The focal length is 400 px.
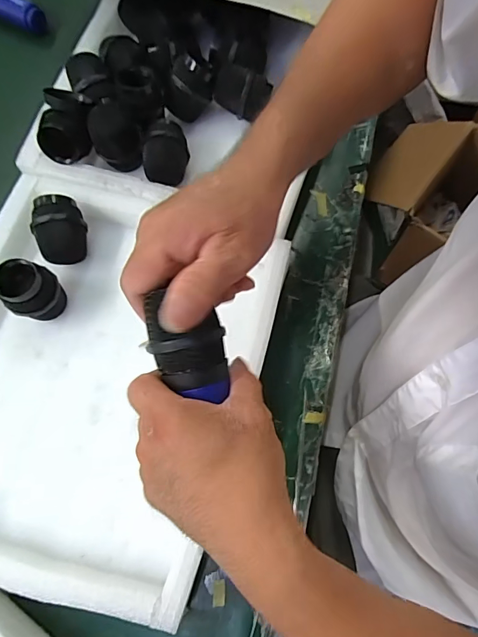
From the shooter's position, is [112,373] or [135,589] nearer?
[135,589]

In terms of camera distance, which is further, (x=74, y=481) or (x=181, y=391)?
(x=74, y=481)

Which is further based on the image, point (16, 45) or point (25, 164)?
point (16, 45)

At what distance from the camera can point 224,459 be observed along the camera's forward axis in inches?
8.22

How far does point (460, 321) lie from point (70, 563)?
1.204 feet

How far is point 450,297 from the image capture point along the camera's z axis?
0.901 ft

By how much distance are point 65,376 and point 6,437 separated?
0.239ft

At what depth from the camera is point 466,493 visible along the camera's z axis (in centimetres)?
24.4

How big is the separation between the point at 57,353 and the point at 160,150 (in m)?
0.228

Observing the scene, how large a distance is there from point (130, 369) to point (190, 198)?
0.204 m

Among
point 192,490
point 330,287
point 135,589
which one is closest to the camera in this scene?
point 192,490

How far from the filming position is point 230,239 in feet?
0.774

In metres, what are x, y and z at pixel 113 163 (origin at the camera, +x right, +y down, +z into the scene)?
(-0.128, -0.160, 0.460)

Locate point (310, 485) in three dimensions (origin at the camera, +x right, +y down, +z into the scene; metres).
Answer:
(0.070, 0.160, 0.360)

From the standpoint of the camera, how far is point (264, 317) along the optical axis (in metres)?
0.379

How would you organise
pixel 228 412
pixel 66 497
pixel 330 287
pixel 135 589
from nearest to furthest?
pixel 228 412
pixel 135 589
pixel 66 497
pixel 330 287

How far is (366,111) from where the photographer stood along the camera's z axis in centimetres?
31.5

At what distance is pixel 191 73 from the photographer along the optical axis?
451mm

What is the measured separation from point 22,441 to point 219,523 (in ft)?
0.854

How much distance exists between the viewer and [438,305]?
284 millimetres

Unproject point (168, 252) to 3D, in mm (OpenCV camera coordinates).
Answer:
(-38, -36, 241)

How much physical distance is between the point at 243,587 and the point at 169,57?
517 mm

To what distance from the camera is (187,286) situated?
0.746 feet
